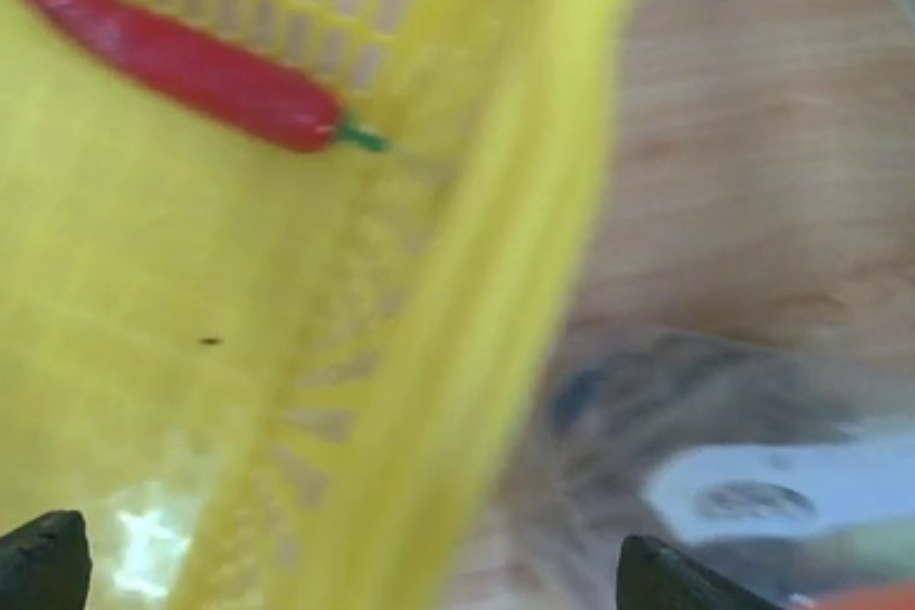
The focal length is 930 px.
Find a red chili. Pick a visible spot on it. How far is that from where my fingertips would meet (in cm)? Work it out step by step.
Where the fingertips would meet: pixel (348, 548), depth: about 14.9 cm
Red chili: pixel (269, 98), depth: about 36.8 cm
Ahead = object depth - fingertip depth = 36.8 - 14.9 = 21.9 cm
Right of the fingertips: about -3.3 cm
Down from the fingertips: about -15.2 cm
Distance = sqrt(ahead^2 + right^2 + down^2) = sqrt(21.9^2 + (-3.3)^2 + (-15.2)^2) = 26.9 cm
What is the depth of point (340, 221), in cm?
39.5
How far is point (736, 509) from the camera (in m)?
0.213
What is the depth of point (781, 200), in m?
0.412
